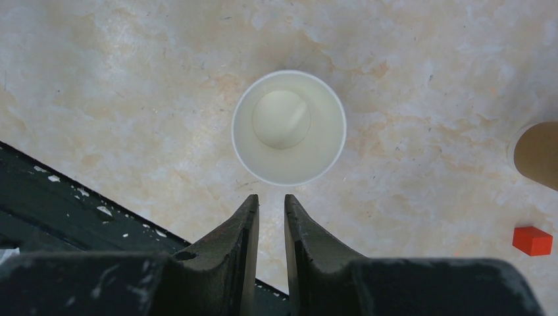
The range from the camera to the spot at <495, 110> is 31.7 centimetres.
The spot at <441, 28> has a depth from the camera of 29.3 centimetres.
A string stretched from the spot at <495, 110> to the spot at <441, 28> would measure 11.3 centimetres.
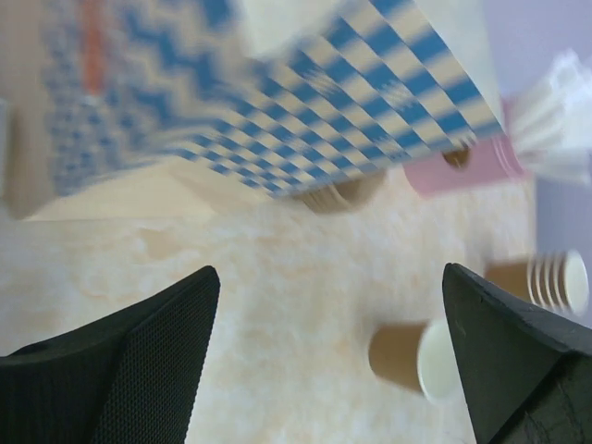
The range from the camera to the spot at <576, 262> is 56.1 centimetres.
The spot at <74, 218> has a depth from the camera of 31.0 centimetres.
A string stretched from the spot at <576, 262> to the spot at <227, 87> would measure 64.6 centimetres.
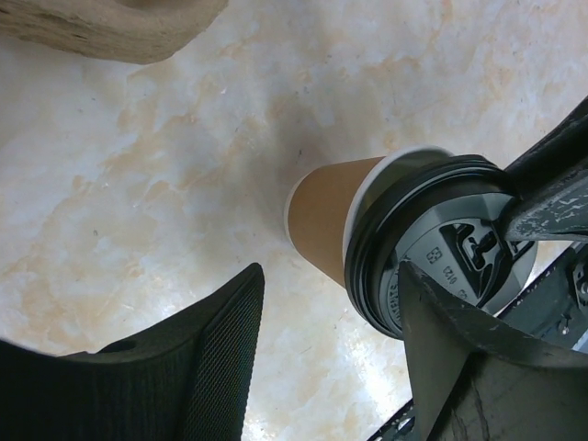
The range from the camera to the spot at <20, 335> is 20.1 centimetres.
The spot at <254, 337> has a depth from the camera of 13.1 centimetres.
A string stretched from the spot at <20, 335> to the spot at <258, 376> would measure 13.2 centimetres.
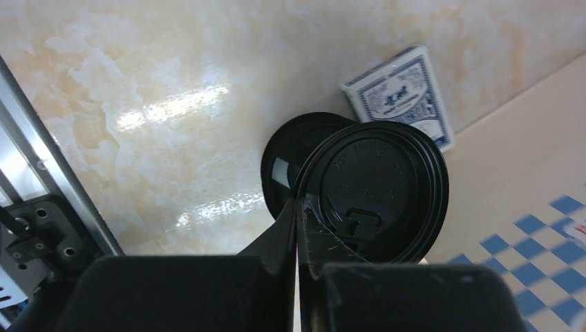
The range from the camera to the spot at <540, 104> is 24.4 centimetres.
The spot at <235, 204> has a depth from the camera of 26.6 centimetres.
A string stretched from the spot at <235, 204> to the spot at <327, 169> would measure 13.2 centimetres.
